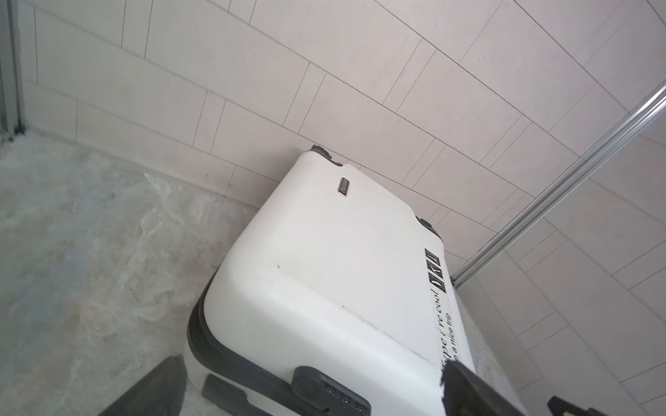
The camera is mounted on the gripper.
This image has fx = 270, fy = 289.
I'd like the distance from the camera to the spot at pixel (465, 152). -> 712 millimeters from the camera.
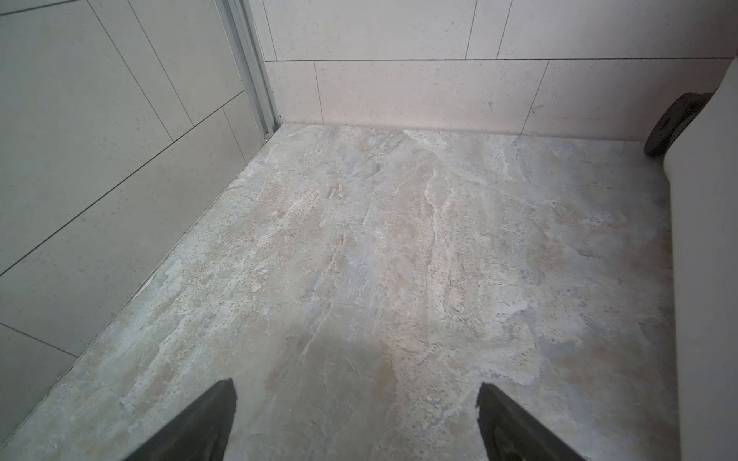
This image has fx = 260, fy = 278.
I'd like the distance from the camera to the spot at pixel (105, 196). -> 234 millimeters from the camera.
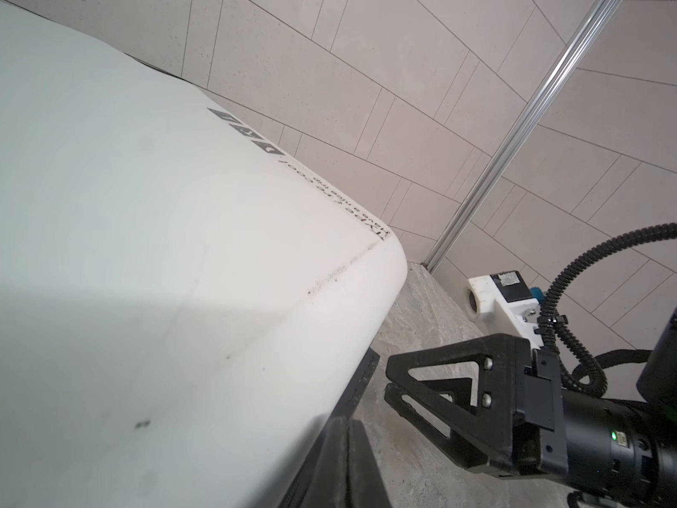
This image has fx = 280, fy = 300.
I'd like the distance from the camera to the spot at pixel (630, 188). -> 565 millimeters from the camera.
